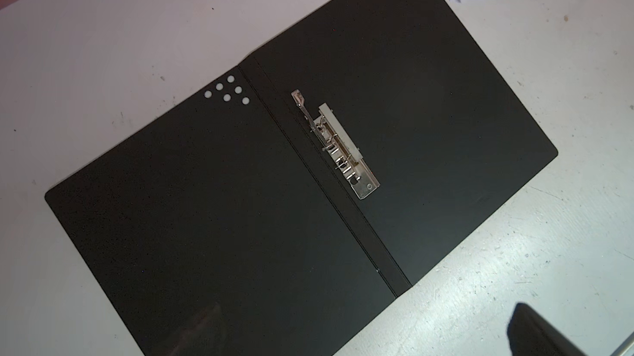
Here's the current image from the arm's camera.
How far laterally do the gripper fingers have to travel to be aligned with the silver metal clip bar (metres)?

0.022 left

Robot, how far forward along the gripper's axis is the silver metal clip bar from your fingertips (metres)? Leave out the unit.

0.244

